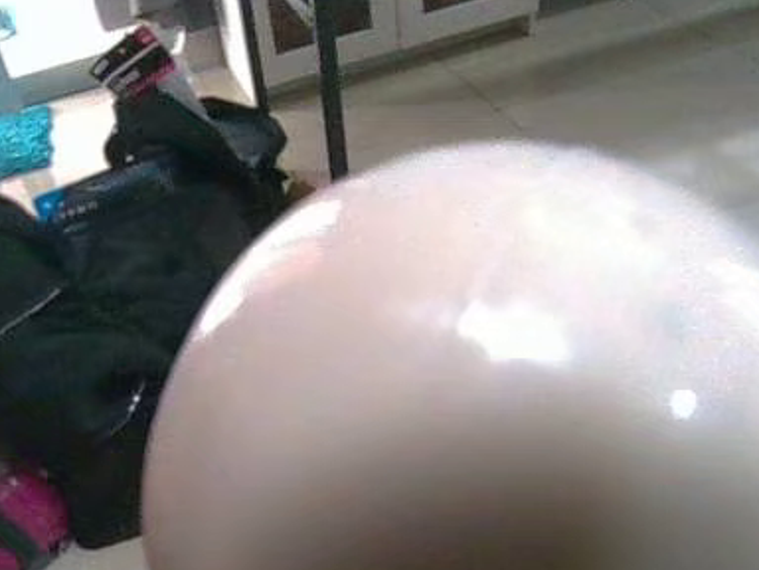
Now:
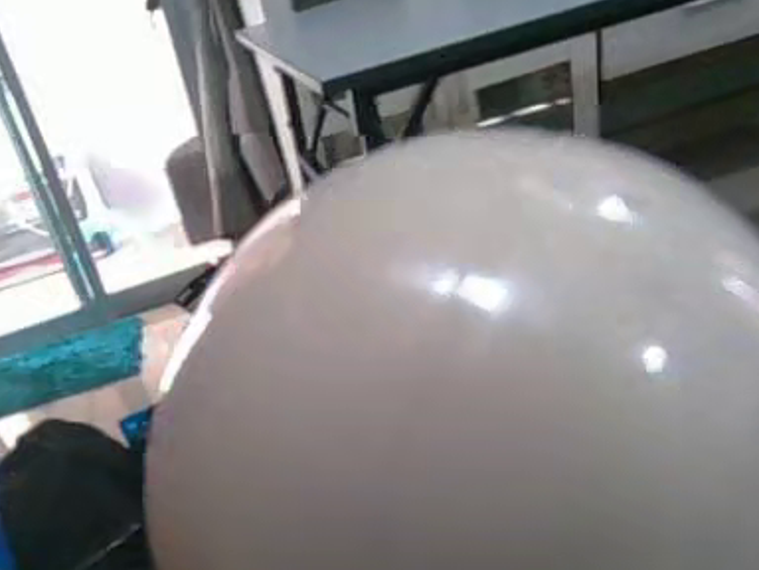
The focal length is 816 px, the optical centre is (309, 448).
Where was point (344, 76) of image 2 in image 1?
out of view
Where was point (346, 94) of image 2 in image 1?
out of view
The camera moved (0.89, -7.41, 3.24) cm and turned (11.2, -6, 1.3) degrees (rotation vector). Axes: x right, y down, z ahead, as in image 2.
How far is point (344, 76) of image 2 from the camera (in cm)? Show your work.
Same point in image 1: out of view, so can't triangulate
Estimated depth: about 82.9 cm
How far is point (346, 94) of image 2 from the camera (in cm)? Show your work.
Same point in image 1: out of view, so can't triangulate
Estimated depth: about 84.6 cm
